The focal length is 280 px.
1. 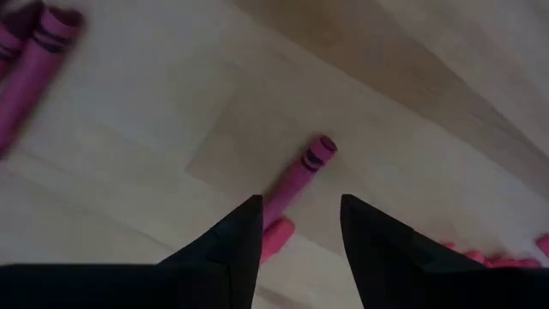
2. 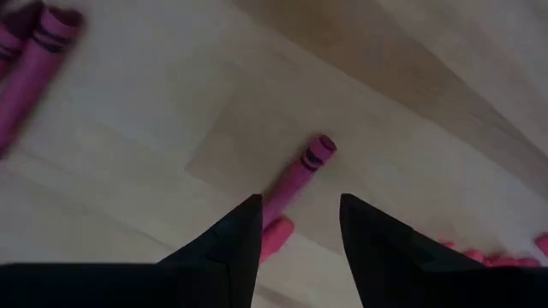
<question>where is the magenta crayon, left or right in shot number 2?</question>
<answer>left</answer>
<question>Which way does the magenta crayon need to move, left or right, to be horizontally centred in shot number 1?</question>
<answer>right</answer>
